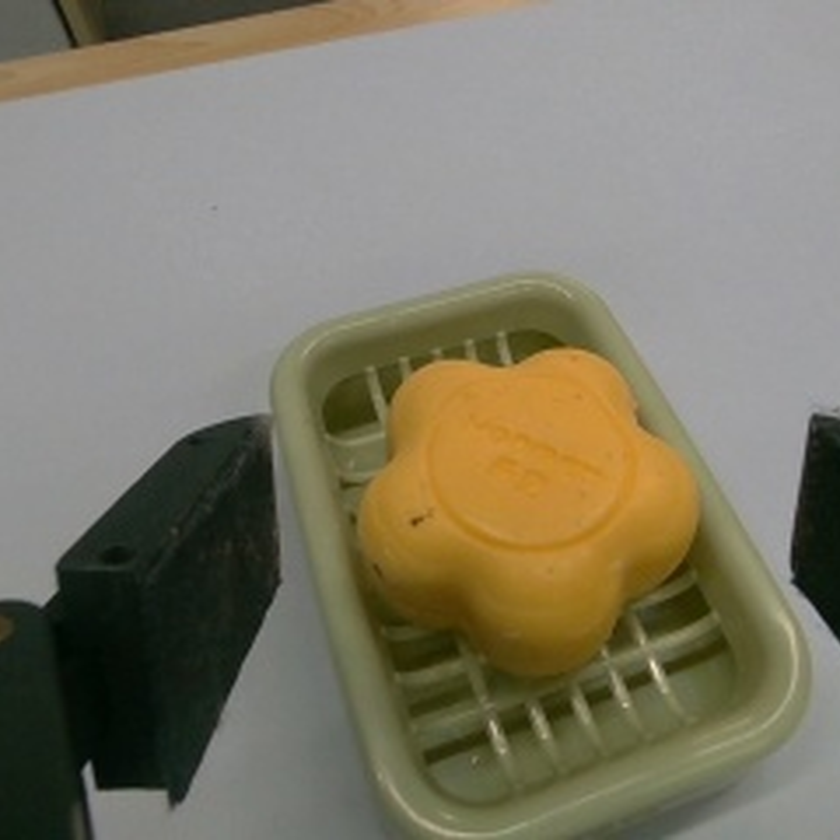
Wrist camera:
The yellow flower-shaped soap bar — how wide is it in reality in cm? Number only.
5.9
i need the depth for the yellow flower-shaped soap bar
Answer in cm. Number only.
13.5
please estimate depth for the pale green slatted soap dish
Answer in cm. Number only.
14.3
